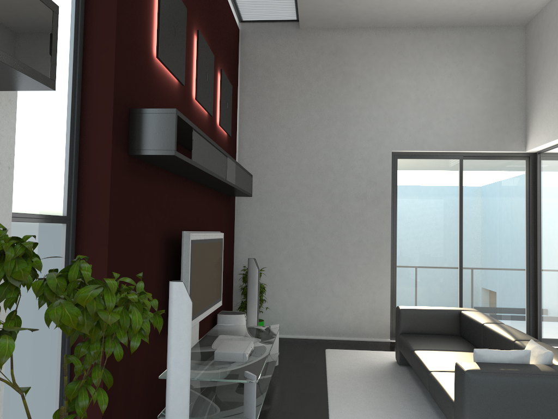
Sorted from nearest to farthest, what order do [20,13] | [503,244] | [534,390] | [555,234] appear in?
[20,13] < [534,390] < [555,234] < [503,244]

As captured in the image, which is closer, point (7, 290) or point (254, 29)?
point (7, 290)

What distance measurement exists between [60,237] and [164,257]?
1.23 metres

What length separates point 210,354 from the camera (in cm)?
420

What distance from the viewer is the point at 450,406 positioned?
3.31m

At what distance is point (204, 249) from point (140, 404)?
1.43 meters

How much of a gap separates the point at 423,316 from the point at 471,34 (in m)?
4.13

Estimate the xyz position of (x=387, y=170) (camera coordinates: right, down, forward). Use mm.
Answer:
(1556, -558, 6918)

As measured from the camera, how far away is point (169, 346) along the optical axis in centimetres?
316

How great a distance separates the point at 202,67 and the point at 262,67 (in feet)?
8.25

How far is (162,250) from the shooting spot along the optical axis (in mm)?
3817

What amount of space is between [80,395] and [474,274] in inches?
259

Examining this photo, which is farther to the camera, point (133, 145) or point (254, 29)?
point (254, 29)

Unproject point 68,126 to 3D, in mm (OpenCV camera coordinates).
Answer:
(-1208, -475, 2778)

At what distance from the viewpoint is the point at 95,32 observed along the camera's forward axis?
290 cm

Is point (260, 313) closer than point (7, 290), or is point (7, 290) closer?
point (7, 290)

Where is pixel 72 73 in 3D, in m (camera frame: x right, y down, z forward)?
(-1.20, -0.79, 2.81)

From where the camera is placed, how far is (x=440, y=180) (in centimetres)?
695

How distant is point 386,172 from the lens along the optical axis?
6921mm

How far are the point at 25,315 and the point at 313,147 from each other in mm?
5150

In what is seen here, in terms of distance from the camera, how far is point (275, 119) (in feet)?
23.3

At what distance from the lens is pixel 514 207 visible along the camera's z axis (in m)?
6.87

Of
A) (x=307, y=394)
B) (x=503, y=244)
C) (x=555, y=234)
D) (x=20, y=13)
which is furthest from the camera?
(x=503, y=244)
